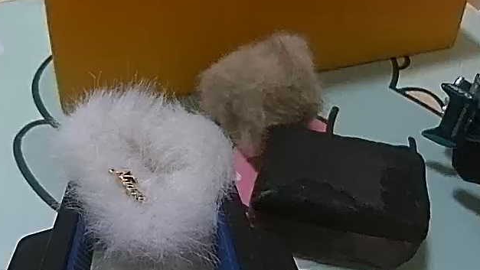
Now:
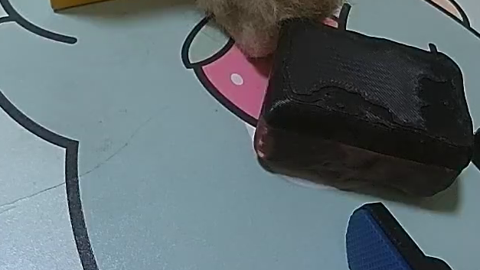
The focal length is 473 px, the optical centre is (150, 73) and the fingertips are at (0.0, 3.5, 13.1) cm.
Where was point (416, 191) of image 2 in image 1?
[383, 263]
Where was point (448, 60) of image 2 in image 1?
[413, 153]
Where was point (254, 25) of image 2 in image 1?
[249, 131]
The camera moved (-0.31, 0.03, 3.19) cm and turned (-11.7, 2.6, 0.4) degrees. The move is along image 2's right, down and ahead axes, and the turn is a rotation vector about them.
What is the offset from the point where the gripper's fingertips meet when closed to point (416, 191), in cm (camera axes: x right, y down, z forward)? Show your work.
In image 1: (383, 263)
Lens distortion: noticeable, but triangulation still works here
With the camera's turn undone = (383, 263) rotated by (11.7, -2.6, -0.4) degrees = (346, 154)
Parallax in x = 346 − 416 = -70 px
Pixels from centre = 346 − 150 = 196 px
Depth = (focal length × move right − pixels from centre × move ahead) ÷ parallax = (473 × (-0.31) − 196 × 3.19) ÷ (-70) = (-146.63 − 625.24) ÷ (-70) = -771.87 ÷ (-70) = 11.0 cm
Right of the camera ≈ 7.2 cm
Down from the camera ≈ 3.2 cm
From the fingertips = (right, down, depth) − fingertips = (7.2, 3.2, 11.0) − (0.0, 3.5, 13.1) = (7.2, -0.3, -2.1) cm
Between the fingers? no
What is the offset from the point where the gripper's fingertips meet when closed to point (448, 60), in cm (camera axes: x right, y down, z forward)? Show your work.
In image 1: (413, 153)
Lens distortion: too large to triangulate
Depth ≈ 11.9 cm
Right of the camera ≈ 8.7 cm
Down from the camera ≈ -0.4 cm
From the fingertips = (right, down, depth) − fingertips = (8.7, -0.4, 11.9) − (0.0, 3.5, 13.1) = (8.7, -3.9, -1.2) cm
Between the fingers? no
